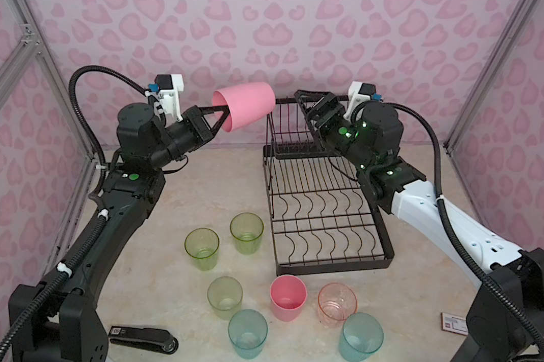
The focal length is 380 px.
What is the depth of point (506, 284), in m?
0.447
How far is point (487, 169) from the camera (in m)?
1.104
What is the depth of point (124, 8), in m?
0.922
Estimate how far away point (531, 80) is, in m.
0.931
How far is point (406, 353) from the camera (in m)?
0.832
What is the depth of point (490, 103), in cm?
107.0
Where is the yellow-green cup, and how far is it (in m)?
(224, 298), 0.898 m
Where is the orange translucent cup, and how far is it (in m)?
(336, 301), 0.896 m
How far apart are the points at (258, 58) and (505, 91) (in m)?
0.671
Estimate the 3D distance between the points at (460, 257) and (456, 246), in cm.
1.7
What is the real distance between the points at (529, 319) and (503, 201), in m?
0.662
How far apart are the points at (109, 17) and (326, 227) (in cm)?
76.5
